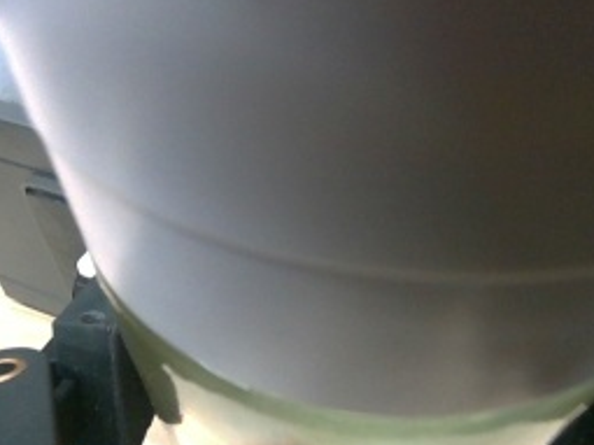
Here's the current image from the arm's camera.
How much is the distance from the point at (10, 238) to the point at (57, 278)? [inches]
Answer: Around 1.1 inches, point to point.
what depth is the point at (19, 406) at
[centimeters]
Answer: 5.9 centimeters or so.
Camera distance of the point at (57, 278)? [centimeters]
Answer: The camera is 24.2 centimeters from the point at (57, 278).
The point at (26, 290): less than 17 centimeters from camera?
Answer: no
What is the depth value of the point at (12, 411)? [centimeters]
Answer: Estimated at 5.8 centimeters.
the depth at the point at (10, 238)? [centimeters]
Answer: Around 22.9 centimeters.
